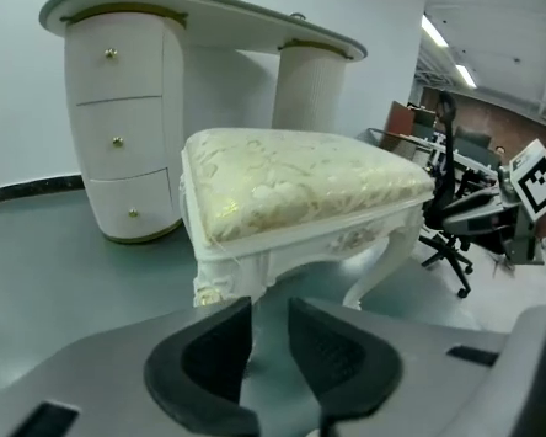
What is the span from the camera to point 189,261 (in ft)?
1.94

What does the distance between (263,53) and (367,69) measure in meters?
0.80

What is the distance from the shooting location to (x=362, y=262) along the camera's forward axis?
68.4cm

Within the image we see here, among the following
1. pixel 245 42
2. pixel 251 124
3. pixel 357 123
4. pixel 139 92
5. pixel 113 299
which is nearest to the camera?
pixel 139 92

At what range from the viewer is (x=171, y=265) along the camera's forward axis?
0.57m

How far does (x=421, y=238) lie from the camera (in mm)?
1167

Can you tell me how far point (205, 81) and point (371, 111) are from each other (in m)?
1.25

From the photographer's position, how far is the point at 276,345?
1.396ft

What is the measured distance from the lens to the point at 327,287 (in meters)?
0.58

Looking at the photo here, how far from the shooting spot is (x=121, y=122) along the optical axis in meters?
0.31

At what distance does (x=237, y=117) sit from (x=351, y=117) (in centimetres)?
85.7

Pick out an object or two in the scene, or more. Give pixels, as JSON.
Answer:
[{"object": "table", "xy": [198, 8]}]

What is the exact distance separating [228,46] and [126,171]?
2.356 feet

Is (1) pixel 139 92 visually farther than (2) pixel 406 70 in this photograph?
No

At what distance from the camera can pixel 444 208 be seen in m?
0.90

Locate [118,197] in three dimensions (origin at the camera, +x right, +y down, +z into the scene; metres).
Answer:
(-0.421, -0.052, 0.417)

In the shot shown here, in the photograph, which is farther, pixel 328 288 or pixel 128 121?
pixel 328 288

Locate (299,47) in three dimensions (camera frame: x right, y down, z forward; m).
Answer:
(0.094, -0.597, 0.496)
